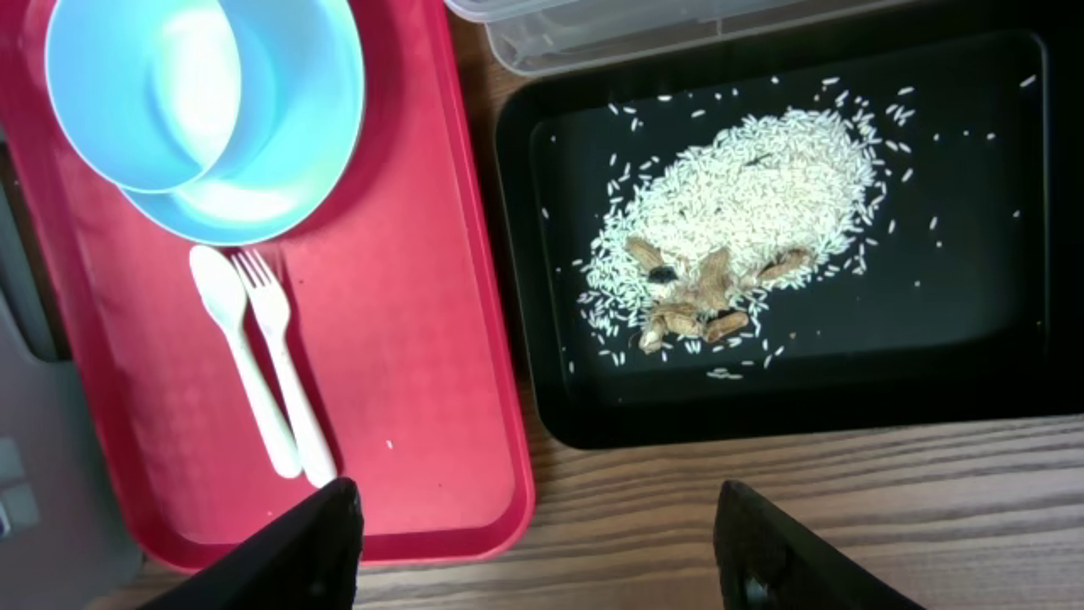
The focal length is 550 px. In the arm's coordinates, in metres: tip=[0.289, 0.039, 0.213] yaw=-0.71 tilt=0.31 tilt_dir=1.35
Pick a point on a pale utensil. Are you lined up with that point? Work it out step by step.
Pale utensil: pixel (221, 287)
Spot straight below the gripper: (598, 306)
Error right in the picture ≈ -0.236 m
Error up in the picture ≈ 0.006 m
Picture right, in the arm's axes = (cos(yaw), sin(yaw)) = (cos(-0.71), sin(-0.71)) = (0.758, -0.652)
Picture up, in the arm's axes = (-sin(yaw), cos(yaw)) = (0.652, 0.758)
Move = error right × picture right + error up × picture up = -0.236 × (0.758, -0.652) + 0.006 × (0.652, 0.758) = (-0.175, 0.158) m
Target = tip + move = (0.289, 0.039) + (-0.175, 0.158) = (0.114, 0.197) m
Distance to move = √((-0.175)² + 0.158²) = 0.236 m
Lined up (within 0.02 m)? 0.236 ≥ 0.02, so no
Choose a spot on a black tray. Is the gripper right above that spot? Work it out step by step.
Black tray: pixel (908, 354)
Spot straight below the gripper: (598, 306)
Error right in the picture ≈ 0.163 m
Error up in the picture ≈ -0.021 m
Picture right, in the arm's axes = (cos(yaw), sin(yaw)) = (cos(-0.71), sin(-0.71)) = (0.758, -0.652)
Picture up, in the arm's axes = (-sin(yaw), cos(yaw)) = (0.652, 0.758)
Move = error right × picture right + error up × picture up = 0.163 × (0.758, -0.652) + (-0.021) × (0.652, 0.758) = (0.110, -0.122) m
Target = tip + move = (0.289, 0.039) + (0.110, -0.122) = (0.399, -0.083) m
Distance to move = √(0.110² + (-0.122)²) = 0.164 m
Lined up (within 0.02 m)? 0.164 ≥ 0.02, so no
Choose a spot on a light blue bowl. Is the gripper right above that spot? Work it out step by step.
Light blue bowl: pixel (141, 53)
Spot straight below the gripper: (598, 306)
Error right in the picture ≈ -0.271 m
Error up in the picture ≈ 0.145 m
Picture right, in the arm's axes = (cos(yaw), sin(yaw)) = (cos(-0.71), sin(-0.71)) = (0.758, -0.652)
Picture up, in the arm's axes = (-sin(yaw), cos(yaw)) = (0.652, 0.758)
Move = error right × picture right + error up × picture up = -0.271 × (0.758, -0.652) + 0.145 × (0.652, 0.758) = (-0.111, 0.287) m
Target = tip + move = (0.289, 0.039) + (-0.111, 0.287) = (0.178, 0.326) m
Distance to move = √((-0.111)² + 0.287²) = 0.308 m
Lined up (within 0.02 m)? 0.308 ≥ 0.02, so no
